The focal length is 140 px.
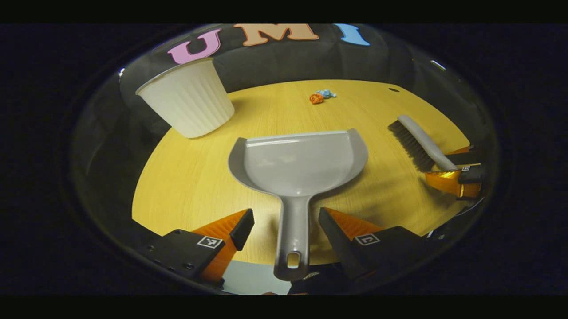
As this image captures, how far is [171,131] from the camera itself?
1.451ft

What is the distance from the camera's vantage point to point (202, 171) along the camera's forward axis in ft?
0.857

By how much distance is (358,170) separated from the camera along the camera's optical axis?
0.565 ft

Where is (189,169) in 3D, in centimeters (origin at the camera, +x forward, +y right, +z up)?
(27.4, -21.4, -1.8)

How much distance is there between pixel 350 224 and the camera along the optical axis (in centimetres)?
10.1

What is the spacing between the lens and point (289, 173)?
223 mm

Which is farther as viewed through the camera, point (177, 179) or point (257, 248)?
point (177, 179)

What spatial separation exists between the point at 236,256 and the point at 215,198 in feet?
0.377

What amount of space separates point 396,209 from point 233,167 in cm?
26.1

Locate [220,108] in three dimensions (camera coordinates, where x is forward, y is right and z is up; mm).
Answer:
(319, -163, 159)

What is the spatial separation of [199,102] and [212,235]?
31.6 centimetres

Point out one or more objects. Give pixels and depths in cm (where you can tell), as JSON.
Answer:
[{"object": "white ribbed garbage bin", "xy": [187, 104], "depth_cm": 24.3}, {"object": "grey dustpan", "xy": [297, 161], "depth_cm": 23.4}, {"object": "broom", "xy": [419, 141]}, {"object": "wooden desk", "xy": [187, 185], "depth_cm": 24.3}]

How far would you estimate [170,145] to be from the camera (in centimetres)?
37.1

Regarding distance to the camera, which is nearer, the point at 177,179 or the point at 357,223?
the point at 357,223

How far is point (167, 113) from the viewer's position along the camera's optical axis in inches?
9.35

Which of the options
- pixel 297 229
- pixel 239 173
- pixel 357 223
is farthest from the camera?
pixel 239 173

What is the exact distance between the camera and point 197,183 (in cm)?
24.2

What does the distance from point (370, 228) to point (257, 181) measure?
0.576ft
